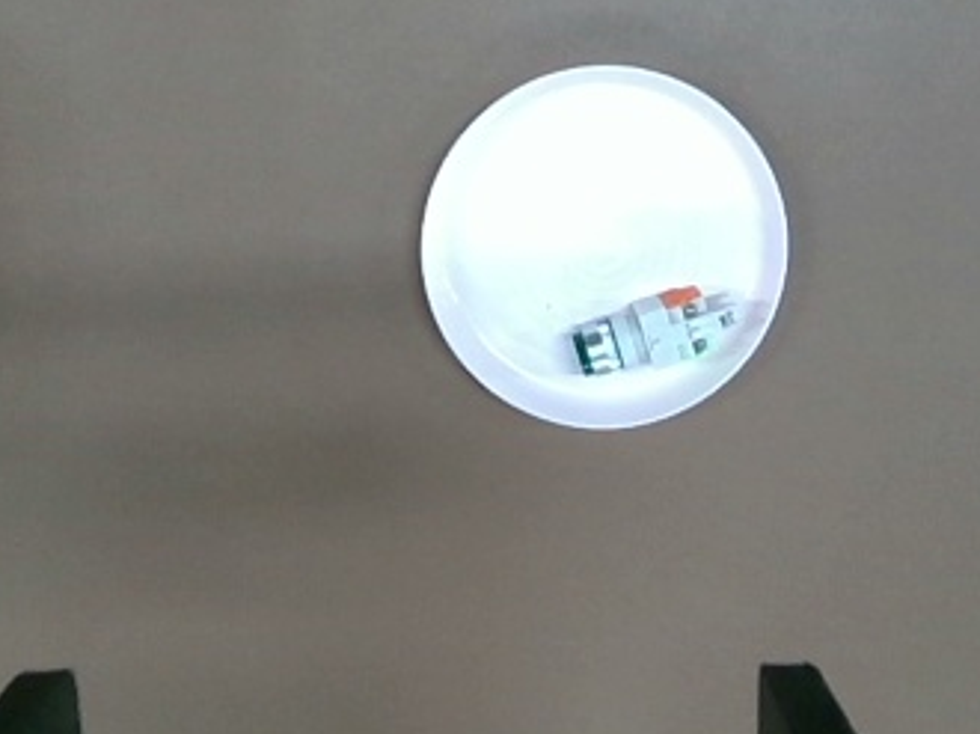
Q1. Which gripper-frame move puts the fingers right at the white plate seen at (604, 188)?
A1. right 6.9 cm, then up 5.1 cm, then forward 43.0 cm

